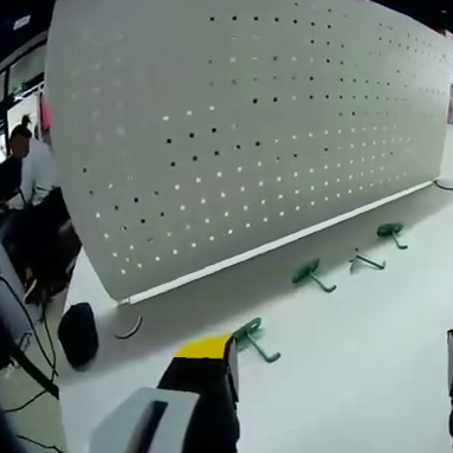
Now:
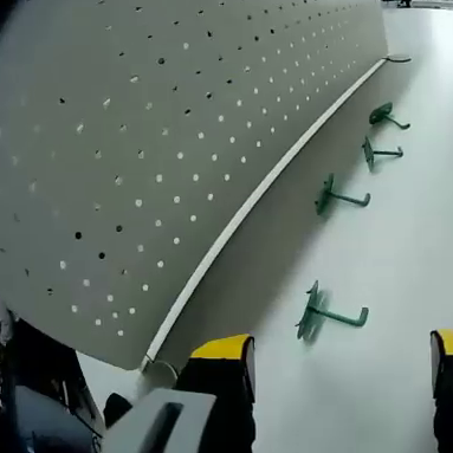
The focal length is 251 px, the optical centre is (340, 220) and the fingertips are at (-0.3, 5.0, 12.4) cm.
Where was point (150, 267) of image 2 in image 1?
[168, 249]
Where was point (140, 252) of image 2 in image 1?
[167, 236]
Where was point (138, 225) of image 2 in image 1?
[175, 220]
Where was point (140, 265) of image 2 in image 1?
[162, 243]
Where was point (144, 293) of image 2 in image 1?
[154, 262]
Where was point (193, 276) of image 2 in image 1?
[189, 274]
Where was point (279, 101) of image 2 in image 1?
[313, 188]
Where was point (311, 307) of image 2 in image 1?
[247, 333]
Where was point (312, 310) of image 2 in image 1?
[247, 336]
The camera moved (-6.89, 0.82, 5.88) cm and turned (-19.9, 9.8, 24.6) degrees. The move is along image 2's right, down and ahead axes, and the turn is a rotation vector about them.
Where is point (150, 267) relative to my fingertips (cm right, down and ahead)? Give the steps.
Same point in image 1: (168, 249)
Lens distortion: too large to triangulate
Depth ≈ 16.3 cm
Right of the camera ≈ -15.9 cm
Down from the camera ≈ 4.0 cm
From the fingertips = (right, down, depth) - fingertips = (-15.9, 4.0, 16.3) - (-0.3, 5.0, 12.4) = (-15.6, -1.0, 3.9) cm
Is that point where the fingertips would close? no
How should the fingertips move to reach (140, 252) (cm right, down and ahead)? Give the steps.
Same point in image 1: (167, 236)
Lens distortion: too large to triangulate
Depth ≈ 15.2 cm
Right of the camera ≈ -16.1 cm
Down from the camera ≈ 2.6 cm
From the fingertips = (right, down, depth) - fingertips = (-16.1, 2.6, 15.2) - (-0.3, 5.0, 12.4) = (-15.8, -2.4, 2.8) cm
Is that point where the fingertips would close? no
